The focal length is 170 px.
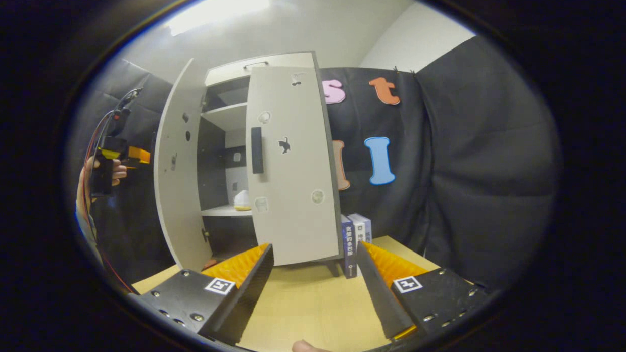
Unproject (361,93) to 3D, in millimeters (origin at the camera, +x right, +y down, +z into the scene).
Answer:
(320, -622, 914)

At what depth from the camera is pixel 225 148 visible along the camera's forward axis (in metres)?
0.779

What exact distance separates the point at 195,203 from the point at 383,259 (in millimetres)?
581

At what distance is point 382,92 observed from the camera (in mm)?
902

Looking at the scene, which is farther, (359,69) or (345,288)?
(359,69)

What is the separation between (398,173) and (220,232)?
1021 millimetres

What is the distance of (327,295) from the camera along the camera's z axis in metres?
0.370

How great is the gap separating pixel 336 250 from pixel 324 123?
1.540ft

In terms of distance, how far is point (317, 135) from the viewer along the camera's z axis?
49.2 cm

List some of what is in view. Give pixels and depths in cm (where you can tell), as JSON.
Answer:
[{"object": "cabinet", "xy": [228, 144], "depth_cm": 78.2}, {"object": "bare table", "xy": [308, 311]}]

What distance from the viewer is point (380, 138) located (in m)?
0.900

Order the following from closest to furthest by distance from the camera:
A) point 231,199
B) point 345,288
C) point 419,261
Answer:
point 345,288 < point 419,261 < point 231,199

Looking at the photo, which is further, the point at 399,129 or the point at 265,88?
the point at 399,129

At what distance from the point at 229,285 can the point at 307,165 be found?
0.427 meters

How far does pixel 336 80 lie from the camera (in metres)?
0.930

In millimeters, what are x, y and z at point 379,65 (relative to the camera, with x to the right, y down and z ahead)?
(783, -1495, 1368)

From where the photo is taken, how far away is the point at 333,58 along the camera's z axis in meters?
1.746

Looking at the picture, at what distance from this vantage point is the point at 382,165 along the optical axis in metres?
0.900
